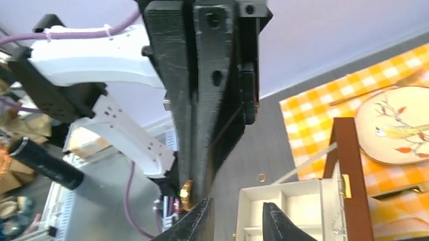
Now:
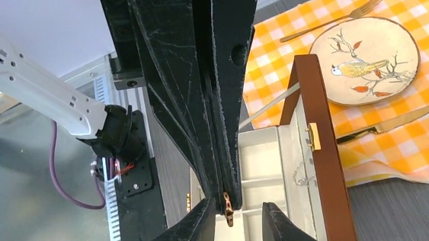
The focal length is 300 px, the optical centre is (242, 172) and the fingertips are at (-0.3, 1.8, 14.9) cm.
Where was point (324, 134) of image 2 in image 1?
[355, 184]
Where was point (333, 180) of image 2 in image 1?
[360, 224]
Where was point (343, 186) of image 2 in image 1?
[369, 232]
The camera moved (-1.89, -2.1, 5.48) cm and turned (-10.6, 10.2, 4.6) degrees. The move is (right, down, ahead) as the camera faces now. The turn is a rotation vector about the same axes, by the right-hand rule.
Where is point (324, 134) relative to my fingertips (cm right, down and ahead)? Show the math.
Same point in image 1: (355, 184)
Lens distortion: small
Without the rotation = (355, 184) rotated by (10.6, -10.2, -4.6) degrees = (297, 122)
Shift in x = 297 − 324 = -27 px
Pixels from centre = 297 − 242 = 55 px
Depth = (focal length × move right − pixels from centre × move ahead) / shift = (300 × (-1.89) − 55 × 5.48) / (-27) = (-567 − 301.4) / (-27) = -868.4 / (-27) = 32.2 cm
Right of the camera = (x − centre x) × depth / focal length = (324 − 242) × 32.2 / 300 = 8.8 cm
Down from the camera = (y − centre y) × depth / focal length = (134 − 172) × 32.2 / 300 = -4.1 cm
From the fingertips = (right, down, depth) − fingertips = (8.8, -4.1, 32.2) − (-0.3, 1.8, 14.9) = (9.1, -5.9, 17.3) cm
Between the fingers? no
